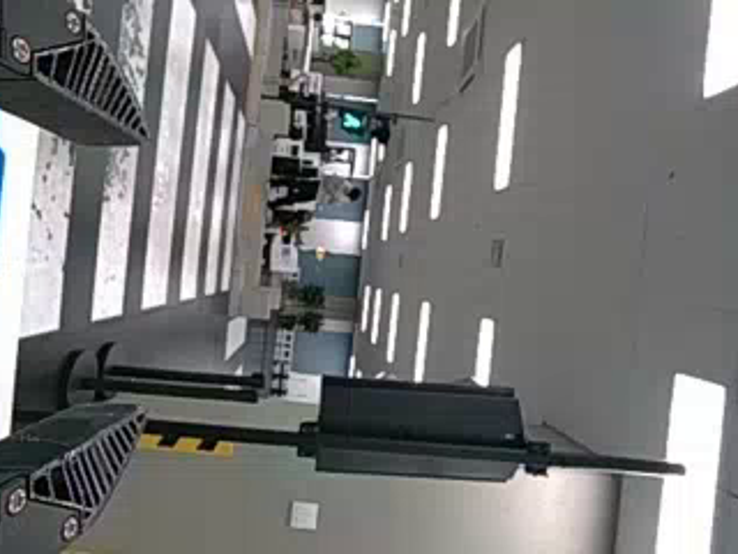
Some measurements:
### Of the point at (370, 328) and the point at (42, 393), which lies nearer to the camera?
The closer one is the point at (42, 393).

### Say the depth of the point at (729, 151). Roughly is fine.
Maybe 2.1 m.

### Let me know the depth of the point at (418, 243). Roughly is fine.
7.4 m from the camera.

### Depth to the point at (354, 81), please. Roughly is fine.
10.4 m.

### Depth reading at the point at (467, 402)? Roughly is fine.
Estimated at 1.8 m.

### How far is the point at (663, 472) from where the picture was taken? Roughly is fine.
Estimated at 1.8 m.

